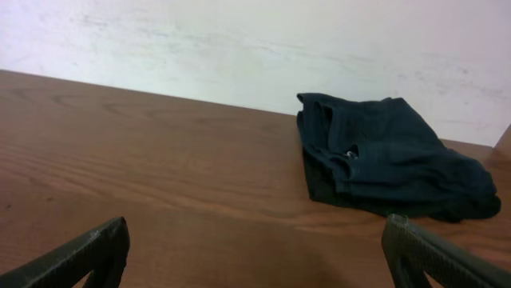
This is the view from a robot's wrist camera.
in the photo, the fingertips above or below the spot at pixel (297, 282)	above
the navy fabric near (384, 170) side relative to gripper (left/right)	right
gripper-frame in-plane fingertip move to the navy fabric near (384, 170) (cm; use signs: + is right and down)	17.2, 10.4
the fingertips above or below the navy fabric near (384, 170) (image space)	below
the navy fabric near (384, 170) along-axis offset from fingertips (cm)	22.5
